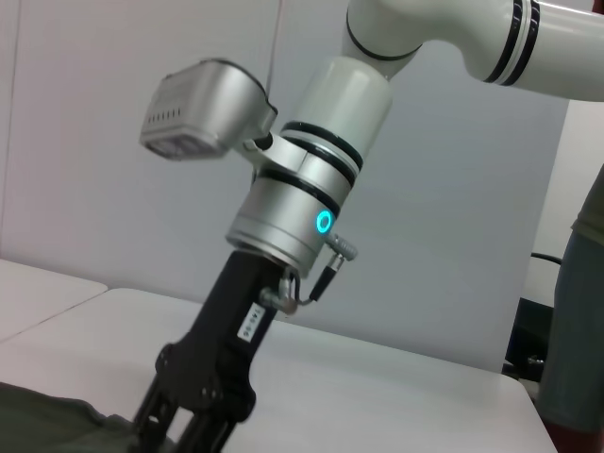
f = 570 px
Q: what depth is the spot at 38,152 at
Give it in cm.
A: Roughly 85.9 cm.
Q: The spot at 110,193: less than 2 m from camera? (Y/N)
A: Y.
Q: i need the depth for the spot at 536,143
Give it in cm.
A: Roughly 75.1 cm.
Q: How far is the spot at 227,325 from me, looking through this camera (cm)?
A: Roughly 36.2 cm.
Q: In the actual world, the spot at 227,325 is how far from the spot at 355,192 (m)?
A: Roughly 0.463 m.
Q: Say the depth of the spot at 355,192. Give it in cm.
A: Roughly 79.3 cm.
